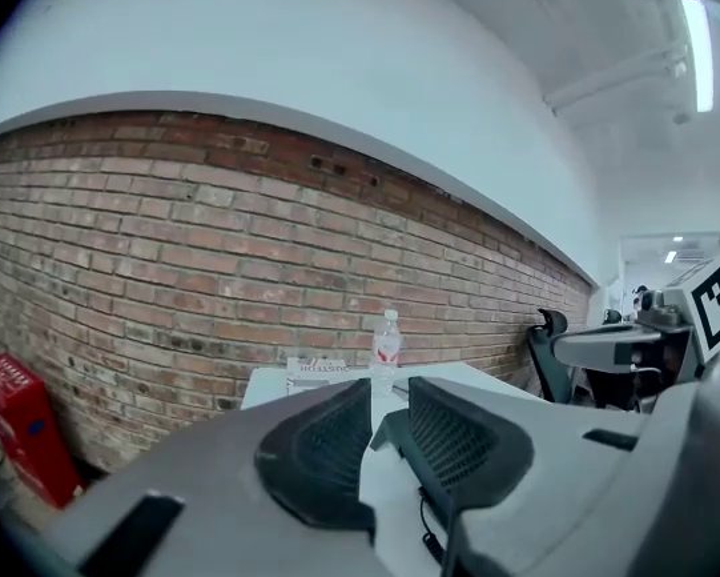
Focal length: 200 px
| the spot at pixel column 306, row 159–the spot at pixel column 212, row 333 distance (centimeters) | 57.7 |
| the spot at pixel column 459, row 368 observed depth (centimeters) | 72.1 |
| camera-to-spot at pixel column 470, row 356 distance (centimeters) | 82.1 |
| distance between the spot at pixel column 503, row 375 and the spot at pixel column 478, row 180 (centimeters) | 104.3 |
